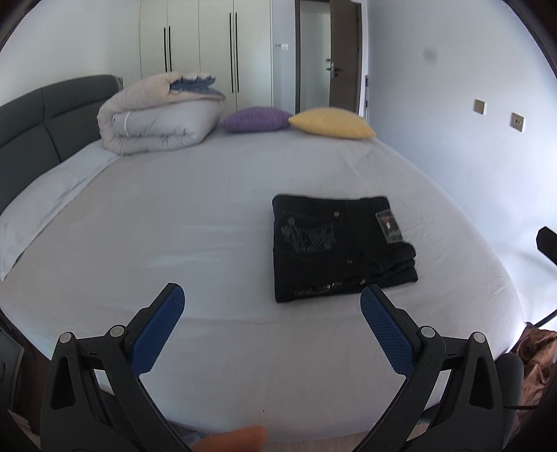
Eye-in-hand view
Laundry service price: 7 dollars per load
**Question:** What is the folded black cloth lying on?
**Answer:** The folded black cloth is lying on the bed.

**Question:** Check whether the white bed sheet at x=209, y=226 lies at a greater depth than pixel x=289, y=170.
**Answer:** No

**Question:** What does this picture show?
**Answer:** A gripper with two dark fingers reaches over a white bed in a bedroom, with a folded black cloth in the middle and bedding at the far end.

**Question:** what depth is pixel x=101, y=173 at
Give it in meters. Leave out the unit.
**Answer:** 0.780

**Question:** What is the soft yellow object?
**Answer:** A pillow.

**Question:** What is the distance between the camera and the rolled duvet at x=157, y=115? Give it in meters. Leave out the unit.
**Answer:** 0.874

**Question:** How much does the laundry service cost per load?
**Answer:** The laundry service costs 7 dollars per load.

